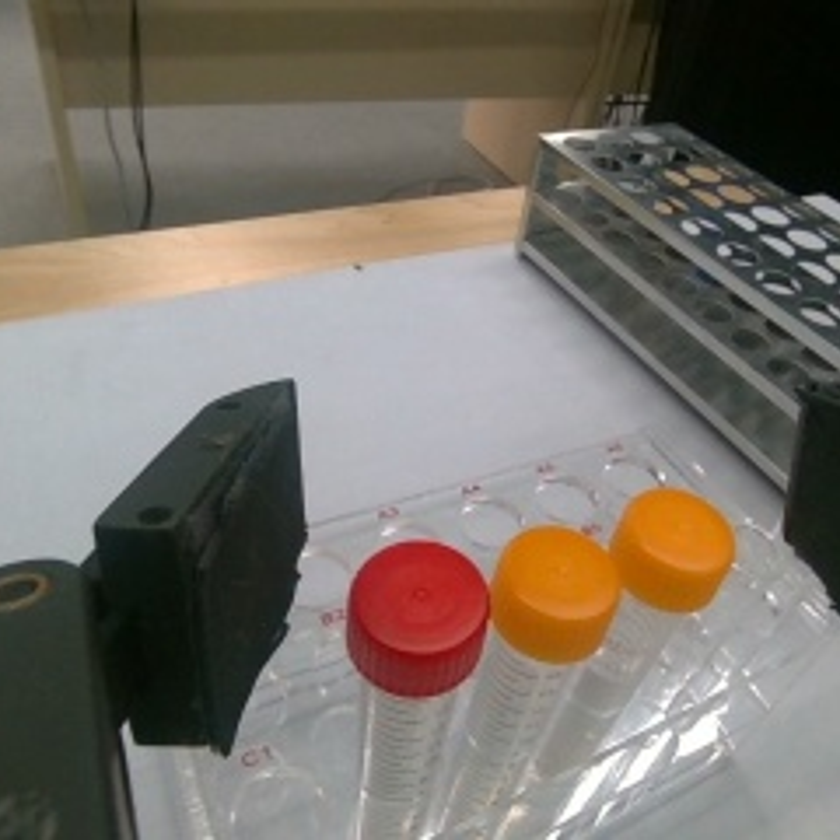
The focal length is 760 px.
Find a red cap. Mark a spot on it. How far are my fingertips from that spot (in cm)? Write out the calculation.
Where the fingertips would meet: at (536, 433), depth ≈ 11.2 cm
Red cap: at (421, 593), depth ≈ 10.8 cm
Ahead = object depth - fingertip depth = 10.8 - 11.2 = -0.4 cm
Right of the fingertips ≈ -1.7 cm
Down from the fingertips ≈ 2.3 cm
Distance = √(ahead² + right² + down²) = √((-0.4)² + (-1.7)² + 2.3²) = 2.9 cm
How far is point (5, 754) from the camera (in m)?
0.047
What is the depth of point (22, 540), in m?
0.254
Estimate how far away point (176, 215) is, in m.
1.802
